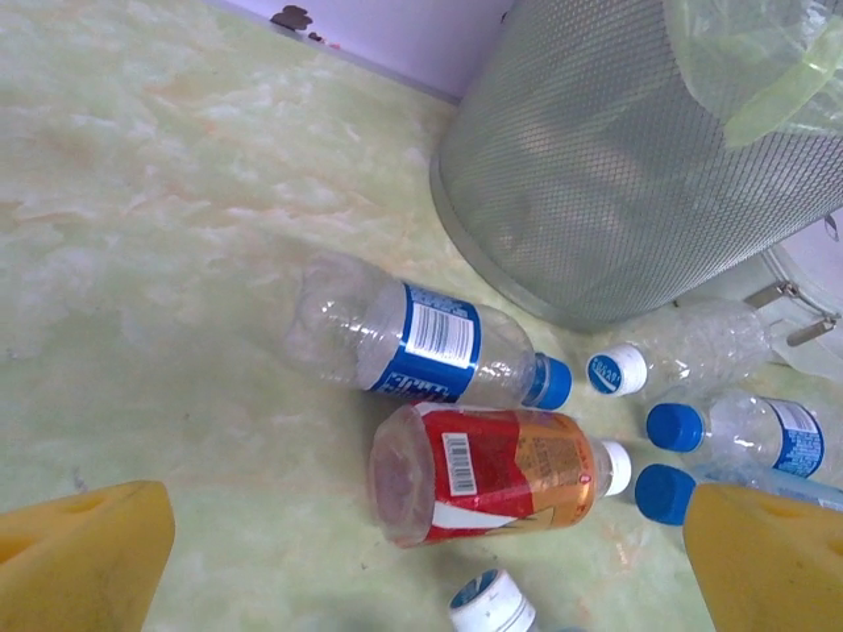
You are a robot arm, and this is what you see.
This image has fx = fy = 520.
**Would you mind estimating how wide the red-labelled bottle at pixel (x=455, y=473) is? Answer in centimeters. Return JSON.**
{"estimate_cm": 5.1}

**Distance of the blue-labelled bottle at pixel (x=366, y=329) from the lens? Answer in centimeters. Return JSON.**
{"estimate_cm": 22.9}

